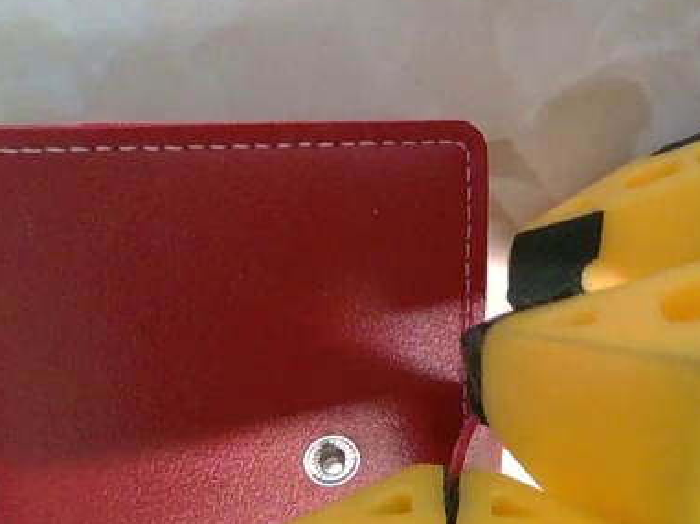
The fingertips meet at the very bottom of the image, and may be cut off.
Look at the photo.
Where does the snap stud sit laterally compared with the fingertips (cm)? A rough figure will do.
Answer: Estimate: 2cm left.
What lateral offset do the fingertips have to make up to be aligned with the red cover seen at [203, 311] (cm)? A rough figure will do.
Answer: Just about 4cm left.
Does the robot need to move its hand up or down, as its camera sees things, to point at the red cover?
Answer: Should be up.
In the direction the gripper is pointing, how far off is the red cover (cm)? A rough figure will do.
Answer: Around 2cm forward.
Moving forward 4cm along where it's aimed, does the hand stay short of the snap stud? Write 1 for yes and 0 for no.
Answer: 0
